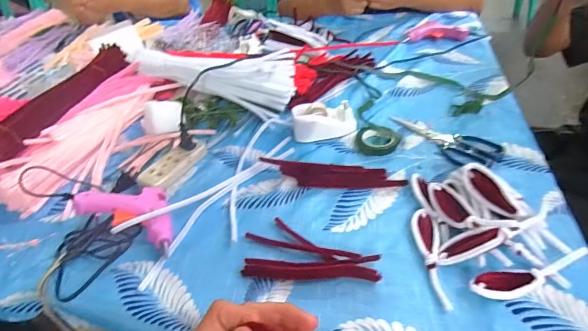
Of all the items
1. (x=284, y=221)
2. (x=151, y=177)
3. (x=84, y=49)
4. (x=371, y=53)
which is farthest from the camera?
(x=84, y=49)

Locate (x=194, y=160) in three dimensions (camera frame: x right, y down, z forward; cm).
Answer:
(-15.3, -0.7, 55.5)

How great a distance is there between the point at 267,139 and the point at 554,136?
656 mm

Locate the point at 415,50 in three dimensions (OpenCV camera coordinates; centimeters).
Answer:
(26.6, -25.1, 79.0)

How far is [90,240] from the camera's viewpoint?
0.452 meters

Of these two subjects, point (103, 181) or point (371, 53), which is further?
point (371, 53)

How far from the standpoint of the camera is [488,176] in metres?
0.408

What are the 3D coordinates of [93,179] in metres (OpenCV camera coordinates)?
(-0.295, 0.020, 0.530)

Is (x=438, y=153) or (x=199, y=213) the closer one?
(x=199, y=213)

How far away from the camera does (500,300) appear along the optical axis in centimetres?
34.8

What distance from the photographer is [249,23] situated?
0.952 m

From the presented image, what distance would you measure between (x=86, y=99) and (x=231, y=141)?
25.7 cm

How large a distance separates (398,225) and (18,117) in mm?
566

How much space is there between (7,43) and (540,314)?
1461 mm

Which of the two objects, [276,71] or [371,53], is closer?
[276,71]

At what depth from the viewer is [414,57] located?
2.541 ft

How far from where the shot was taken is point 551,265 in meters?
0.360

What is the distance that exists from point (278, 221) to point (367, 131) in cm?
22.1

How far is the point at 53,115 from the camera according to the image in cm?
57.3

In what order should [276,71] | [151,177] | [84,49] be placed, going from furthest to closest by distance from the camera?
1. [84,49]
2. [276,71]
3. [151,177]

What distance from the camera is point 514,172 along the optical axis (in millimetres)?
484

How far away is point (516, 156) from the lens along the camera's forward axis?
19.93 inches

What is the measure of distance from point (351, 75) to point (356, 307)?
48.6 centimetres
